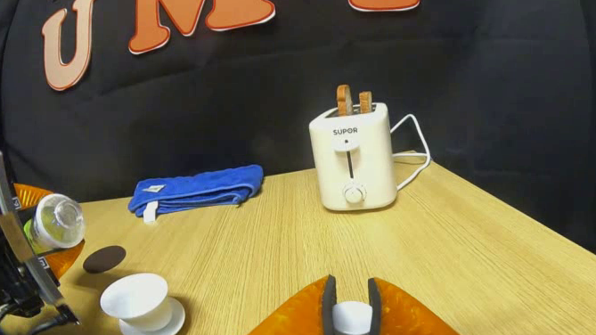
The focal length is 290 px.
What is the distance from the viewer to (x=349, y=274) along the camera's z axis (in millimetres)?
314

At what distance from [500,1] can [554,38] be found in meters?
0.17

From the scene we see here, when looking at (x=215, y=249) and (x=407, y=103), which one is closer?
(x=215, y=249)

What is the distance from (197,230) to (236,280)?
21.9cm

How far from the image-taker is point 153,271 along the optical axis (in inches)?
15.21

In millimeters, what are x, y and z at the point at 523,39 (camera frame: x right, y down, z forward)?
(506, -338, 441)

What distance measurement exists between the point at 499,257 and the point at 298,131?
1.837ft

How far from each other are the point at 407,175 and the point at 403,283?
1.184ft

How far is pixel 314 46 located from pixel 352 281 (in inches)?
22.01

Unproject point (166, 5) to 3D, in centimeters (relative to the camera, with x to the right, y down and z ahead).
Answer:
(-35.9, -44.8, 55.9)

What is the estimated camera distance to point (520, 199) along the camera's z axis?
57.6 centimetres

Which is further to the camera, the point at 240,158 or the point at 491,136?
the point at 240,158

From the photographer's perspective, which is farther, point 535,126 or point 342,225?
point 535,126

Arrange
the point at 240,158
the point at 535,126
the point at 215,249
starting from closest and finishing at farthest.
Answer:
1. the point at 215,249
2. the point at 535,126
3. the point at 240,158

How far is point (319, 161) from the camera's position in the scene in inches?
18.65

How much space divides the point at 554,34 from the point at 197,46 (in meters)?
0.85

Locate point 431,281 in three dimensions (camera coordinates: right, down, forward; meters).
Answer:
(0.137, 0.142, 0.260)

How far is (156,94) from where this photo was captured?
0.67 m

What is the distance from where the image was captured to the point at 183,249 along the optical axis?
17.84 inches

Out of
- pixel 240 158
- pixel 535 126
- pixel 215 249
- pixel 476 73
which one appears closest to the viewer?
pixel 215 249

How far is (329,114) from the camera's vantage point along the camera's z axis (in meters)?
0.56

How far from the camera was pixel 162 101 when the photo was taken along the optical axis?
67.7 cm

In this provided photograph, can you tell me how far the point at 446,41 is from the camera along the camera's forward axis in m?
0.56
